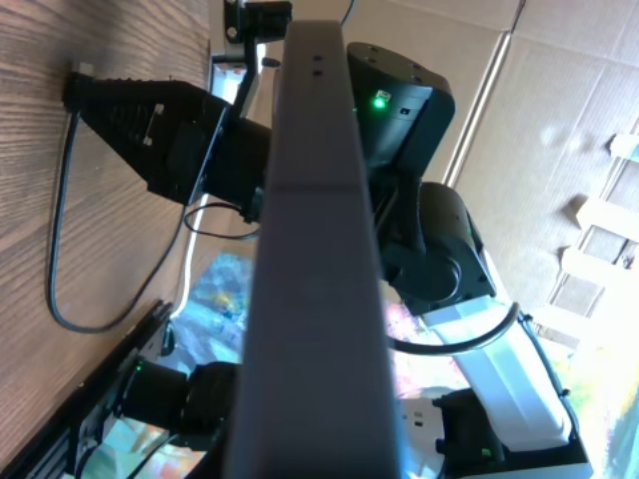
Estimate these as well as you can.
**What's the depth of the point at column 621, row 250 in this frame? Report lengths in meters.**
0.982m.

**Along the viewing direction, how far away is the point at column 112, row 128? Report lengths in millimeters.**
263mm.

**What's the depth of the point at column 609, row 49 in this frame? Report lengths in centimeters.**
86.8cm.

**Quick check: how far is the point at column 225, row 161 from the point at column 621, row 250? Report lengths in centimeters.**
101.0cm.

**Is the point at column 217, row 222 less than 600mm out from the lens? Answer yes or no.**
No.

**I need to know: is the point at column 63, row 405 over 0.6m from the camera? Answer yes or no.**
No.

